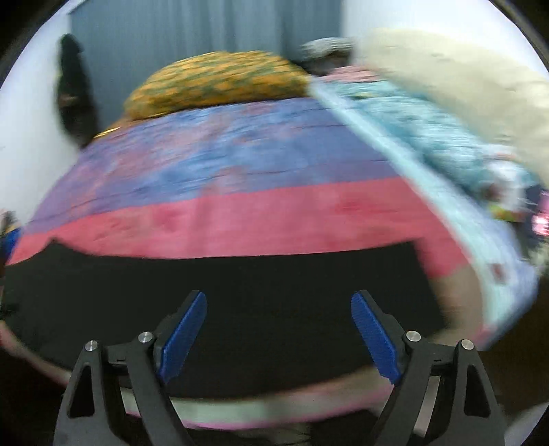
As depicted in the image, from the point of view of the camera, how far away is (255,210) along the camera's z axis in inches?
13.72

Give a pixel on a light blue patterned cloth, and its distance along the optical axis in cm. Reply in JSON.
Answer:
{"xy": [429, 137], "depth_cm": 41.4}

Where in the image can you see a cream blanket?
(463, 79)

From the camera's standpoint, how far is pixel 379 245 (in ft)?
0.94

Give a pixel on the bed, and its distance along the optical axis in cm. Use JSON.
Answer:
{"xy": [240, 165], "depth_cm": 45.2}

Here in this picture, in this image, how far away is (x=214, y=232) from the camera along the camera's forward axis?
316 mm

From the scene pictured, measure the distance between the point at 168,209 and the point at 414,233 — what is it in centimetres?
43.1

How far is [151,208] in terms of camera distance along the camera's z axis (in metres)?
0.36

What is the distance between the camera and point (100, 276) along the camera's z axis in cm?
24.4

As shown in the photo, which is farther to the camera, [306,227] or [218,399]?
[306,227]

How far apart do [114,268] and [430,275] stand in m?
0.47

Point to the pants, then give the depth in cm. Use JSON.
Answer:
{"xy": [240, 295], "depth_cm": 24.1}

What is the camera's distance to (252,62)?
72.8 cm

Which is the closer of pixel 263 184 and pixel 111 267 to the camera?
pixel 111 267

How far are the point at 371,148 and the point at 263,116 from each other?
39.9 cm

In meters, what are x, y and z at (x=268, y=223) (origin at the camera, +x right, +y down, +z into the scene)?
(-0.012, -0.020, 0.328)

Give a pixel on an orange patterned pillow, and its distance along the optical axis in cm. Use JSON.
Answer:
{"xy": [220, 79], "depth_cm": 71.8}

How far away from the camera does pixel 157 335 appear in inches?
2.68

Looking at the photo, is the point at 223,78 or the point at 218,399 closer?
the point at 218,399

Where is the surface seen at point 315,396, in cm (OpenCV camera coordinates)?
(4.0, 16.6, 17.3)

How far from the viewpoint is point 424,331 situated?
192 mm

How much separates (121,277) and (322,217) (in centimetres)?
32.3
